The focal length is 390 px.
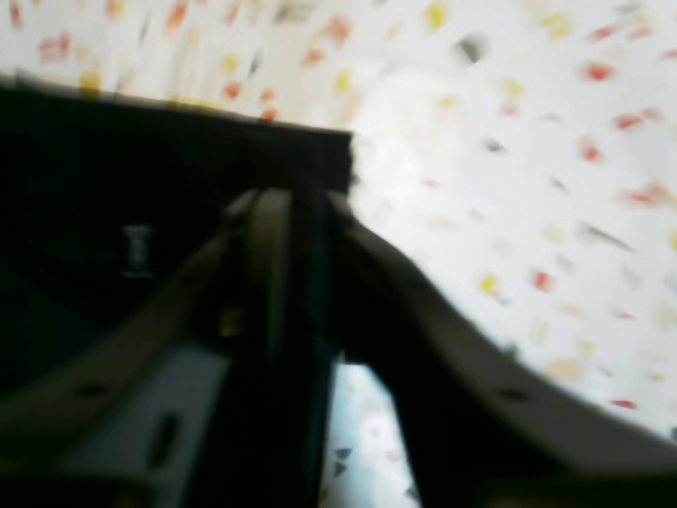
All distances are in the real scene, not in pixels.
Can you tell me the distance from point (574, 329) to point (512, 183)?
78mm

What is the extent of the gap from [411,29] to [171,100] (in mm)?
124

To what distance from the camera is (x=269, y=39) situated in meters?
0.19

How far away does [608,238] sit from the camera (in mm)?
196

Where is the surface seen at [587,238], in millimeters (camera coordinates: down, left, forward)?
(-8, -118, 196)

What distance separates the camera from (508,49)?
7.38 inches

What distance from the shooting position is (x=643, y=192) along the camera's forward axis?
0.635ft

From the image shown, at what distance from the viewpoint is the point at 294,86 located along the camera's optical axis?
19.1 cm

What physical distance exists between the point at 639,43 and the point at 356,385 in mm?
209

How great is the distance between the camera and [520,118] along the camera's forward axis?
0.626ft

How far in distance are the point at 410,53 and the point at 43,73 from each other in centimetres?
19.3

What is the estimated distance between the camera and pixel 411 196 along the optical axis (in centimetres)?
19.6

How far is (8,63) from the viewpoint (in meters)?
0.19

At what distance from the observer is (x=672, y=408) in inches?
8.12

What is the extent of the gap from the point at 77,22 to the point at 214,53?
0.08m

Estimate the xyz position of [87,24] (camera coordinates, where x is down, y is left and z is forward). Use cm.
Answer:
(-12.1, 13.2, 19.0)

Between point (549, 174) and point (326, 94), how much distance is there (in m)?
0.11

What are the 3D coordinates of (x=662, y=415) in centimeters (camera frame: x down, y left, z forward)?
(8.0, -16.0, 20.7)
